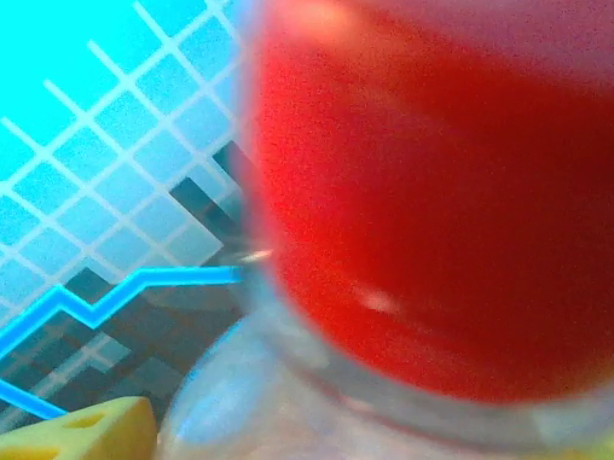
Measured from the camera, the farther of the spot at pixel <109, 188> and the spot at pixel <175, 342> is the spot at pixel <175, 342>.
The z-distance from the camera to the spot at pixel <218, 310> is 425 mm.
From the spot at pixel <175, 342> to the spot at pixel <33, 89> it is 233 mm.
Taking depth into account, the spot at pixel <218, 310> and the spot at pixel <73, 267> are 124 mm apart.
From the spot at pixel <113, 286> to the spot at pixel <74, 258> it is 37 mm.
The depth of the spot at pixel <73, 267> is 369 mm.
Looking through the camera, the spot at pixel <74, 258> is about 366 mm away.
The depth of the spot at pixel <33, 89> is 306 mm.
